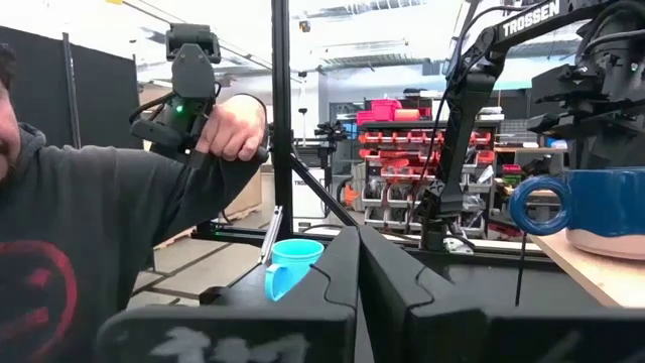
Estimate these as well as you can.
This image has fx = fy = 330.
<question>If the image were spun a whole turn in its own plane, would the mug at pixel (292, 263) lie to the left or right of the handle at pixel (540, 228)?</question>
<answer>left</answer>
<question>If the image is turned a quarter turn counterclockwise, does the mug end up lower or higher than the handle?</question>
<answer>lower</answer>
